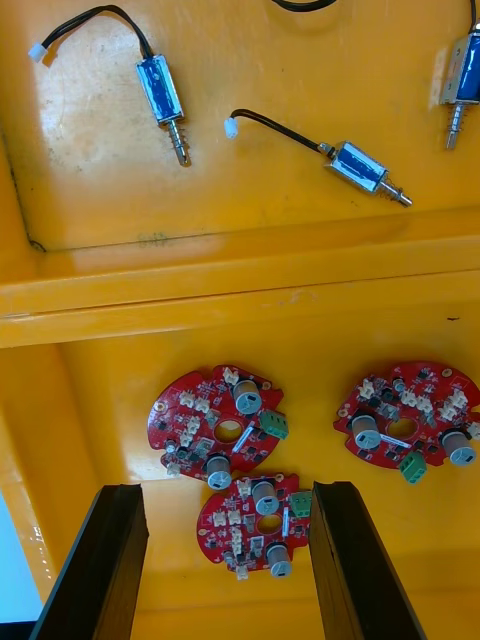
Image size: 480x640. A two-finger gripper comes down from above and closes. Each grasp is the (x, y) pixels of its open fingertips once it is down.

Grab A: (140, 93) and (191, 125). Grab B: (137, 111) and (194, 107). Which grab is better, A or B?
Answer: B

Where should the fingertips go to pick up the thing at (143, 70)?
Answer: [[138, 126], [202, 102]]

